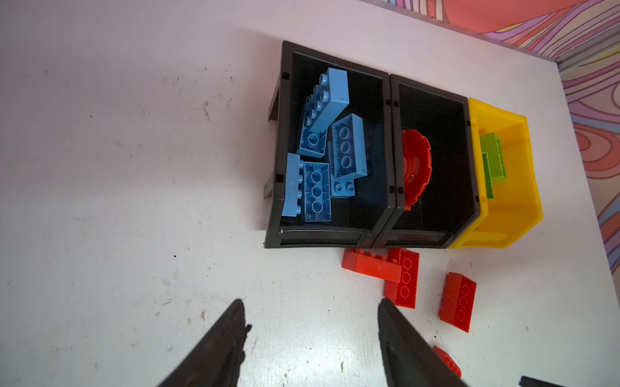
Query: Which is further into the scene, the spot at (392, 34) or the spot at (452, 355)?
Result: the spot at (392, 34)
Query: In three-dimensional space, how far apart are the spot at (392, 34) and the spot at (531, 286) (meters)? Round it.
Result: 0.47 m
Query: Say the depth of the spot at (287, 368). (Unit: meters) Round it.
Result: 0.23 m
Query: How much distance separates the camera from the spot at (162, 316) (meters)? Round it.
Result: 0.20 m
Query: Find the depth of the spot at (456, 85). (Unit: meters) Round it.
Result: 0.40 m
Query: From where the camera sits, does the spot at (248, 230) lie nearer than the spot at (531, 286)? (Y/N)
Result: Y
